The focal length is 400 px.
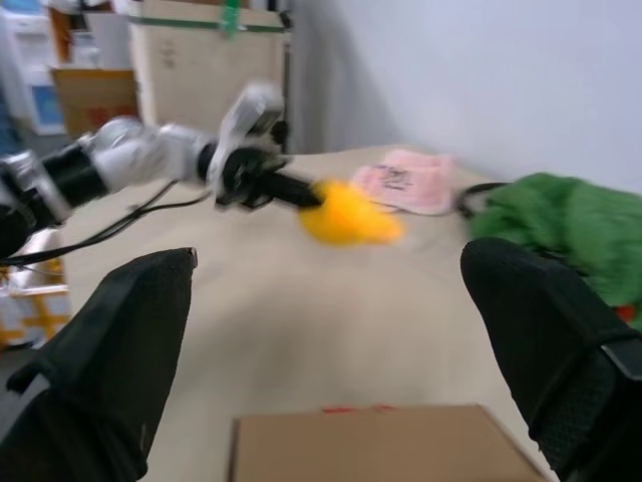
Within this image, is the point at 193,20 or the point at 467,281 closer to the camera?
the point at 467,281

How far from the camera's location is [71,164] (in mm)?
339

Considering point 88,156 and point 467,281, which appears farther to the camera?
point 88,156

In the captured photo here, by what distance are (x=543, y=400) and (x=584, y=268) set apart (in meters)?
0.508

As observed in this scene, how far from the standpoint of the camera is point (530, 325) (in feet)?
0.235

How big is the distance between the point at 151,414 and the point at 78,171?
0.330 metres

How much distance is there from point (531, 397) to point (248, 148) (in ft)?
1.101

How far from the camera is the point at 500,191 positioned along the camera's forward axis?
56.8cm

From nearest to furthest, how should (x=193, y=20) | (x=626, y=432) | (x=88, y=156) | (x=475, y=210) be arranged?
(x=626, y=432)
(x=88, y=156)
(x=475, y=210)
(x=193, y=20)

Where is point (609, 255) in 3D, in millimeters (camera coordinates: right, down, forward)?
(337, 20, 442)

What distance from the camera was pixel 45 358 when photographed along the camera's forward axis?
0.188ft

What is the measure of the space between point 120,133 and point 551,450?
0.388 meters

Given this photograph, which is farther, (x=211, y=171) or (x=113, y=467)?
(x=211, y=171)

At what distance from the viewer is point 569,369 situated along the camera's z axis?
0.062m

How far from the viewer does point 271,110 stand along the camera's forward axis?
358 millimetres

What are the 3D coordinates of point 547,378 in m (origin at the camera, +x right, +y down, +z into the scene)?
(0.040, 0.024, 0.067)

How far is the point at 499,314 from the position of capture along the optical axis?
0.083 metres

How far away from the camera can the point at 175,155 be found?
1.250ft

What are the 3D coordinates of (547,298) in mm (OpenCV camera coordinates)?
(40, 10, 67)

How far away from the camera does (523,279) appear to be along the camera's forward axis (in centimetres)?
7.3

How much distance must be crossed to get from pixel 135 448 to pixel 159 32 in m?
1.060

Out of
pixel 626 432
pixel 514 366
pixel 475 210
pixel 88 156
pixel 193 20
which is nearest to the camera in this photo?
pixel 626 432

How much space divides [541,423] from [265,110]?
0.332 meters
